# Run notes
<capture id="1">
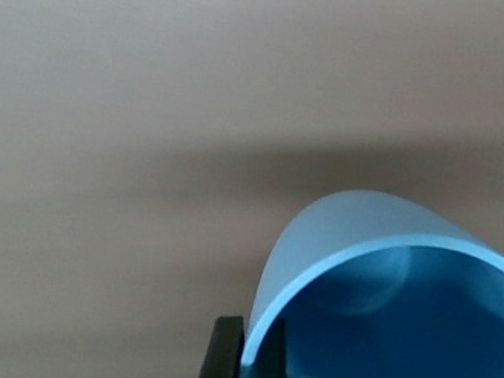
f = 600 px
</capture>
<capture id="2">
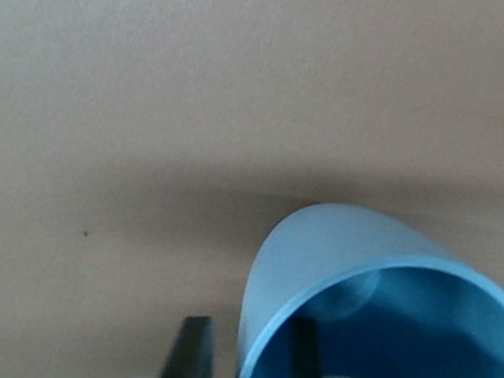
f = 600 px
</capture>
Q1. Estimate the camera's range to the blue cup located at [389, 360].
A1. About 20.7 cm.

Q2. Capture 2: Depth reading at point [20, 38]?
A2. About 22.0 cm.

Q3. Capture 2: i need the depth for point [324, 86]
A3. About 22.5 cm.

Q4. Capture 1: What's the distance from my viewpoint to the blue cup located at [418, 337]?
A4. About 22.6 cm.

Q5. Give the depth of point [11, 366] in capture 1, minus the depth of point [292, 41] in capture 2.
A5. 13.2 cm.

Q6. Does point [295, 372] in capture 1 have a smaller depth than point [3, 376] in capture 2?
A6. Yes.

